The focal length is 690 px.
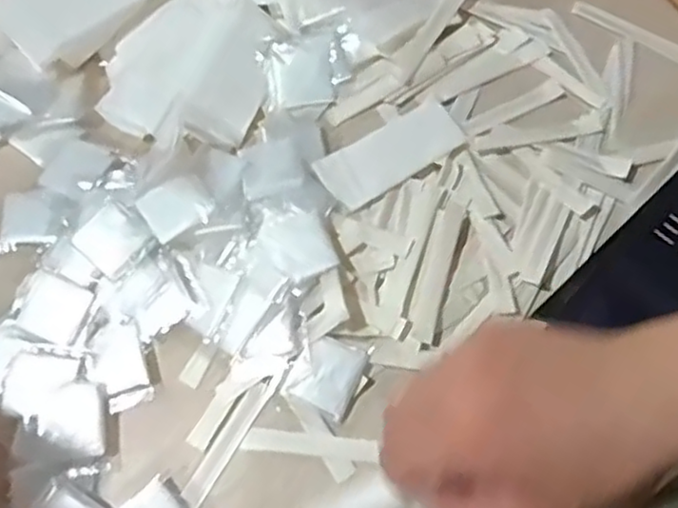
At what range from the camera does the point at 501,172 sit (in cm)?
45.1

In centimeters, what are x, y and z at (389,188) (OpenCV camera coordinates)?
(3.3, -4.3, 45.0)

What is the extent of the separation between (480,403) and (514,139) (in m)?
0.23

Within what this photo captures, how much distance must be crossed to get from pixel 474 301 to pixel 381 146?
0.12 meters

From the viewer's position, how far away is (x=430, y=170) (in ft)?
1.48

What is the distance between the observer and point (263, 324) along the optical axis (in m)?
0.41

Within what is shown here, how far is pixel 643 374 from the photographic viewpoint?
28.7 cm

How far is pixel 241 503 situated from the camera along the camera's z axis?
1.270 feet

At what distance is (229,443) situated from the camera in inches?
15.78

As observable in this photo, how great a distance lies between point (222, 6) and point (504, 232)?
25.1 centimetres

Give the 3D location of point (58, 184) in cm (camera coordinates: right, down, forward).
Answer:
(-18.7, -4.7, 45.9)

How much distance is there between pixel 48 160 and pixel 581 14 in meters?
0.39

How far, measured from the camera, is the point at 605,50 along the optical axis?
48.4 cm

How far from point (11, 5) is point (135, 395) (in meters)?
0.27

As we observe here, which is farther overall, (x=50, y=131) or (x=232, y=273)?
(x=50, y=131)

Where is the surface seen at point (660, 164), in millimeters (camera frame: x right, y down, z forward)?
(209, -58, 448)

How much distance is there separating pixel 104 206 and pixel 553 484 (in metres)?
0.32

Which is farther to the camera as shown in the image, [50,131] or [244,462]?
[50,131]

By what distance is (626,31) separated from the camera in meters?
0.48

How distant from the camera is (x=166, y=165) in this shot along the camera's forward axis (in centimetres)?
44.7

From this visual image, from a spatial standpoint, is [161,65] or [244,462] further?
[161,65]
